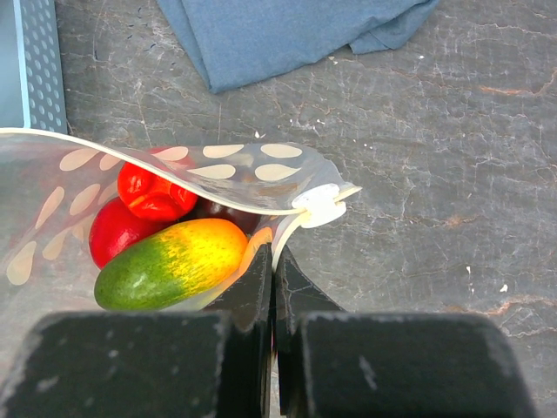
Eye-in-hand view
Which one, the red fruit at (x=117, y=228) or the red pepper at (x=151, y=198), is farther from the gripper's fingertips? Answer: red fruit
If the gripper moves 2 cm forward, will its fingertips overshoot the green-yellow fruit at (x=186, y=259)? Answer: nope
Is rightward gripper motion going to take it away from the green-yellow fruit at (x=186, y=259)? Answer: yep
